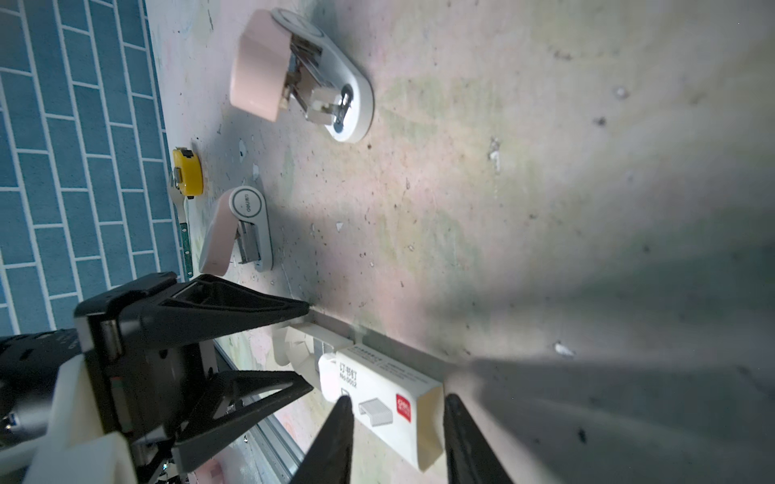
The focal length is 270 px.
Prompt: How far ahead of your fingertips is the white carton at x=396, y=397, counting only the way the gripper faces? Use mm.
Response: 9 millimeters

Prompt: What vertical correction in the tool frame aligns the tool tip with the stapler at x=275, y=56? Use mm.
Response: Up 102 millimeters

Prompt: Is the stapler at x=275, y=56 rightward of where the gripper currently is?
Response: No

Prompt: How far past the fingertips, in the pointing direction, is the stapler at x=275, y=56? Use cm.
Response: 5.4 centimeters

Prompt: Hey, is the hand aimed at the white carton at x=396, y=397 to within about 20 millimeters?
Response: Yes

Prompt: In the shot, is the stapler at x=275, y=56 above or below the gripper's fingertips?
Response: Above

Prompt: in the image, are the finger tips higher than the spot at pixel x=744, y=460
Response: Yes

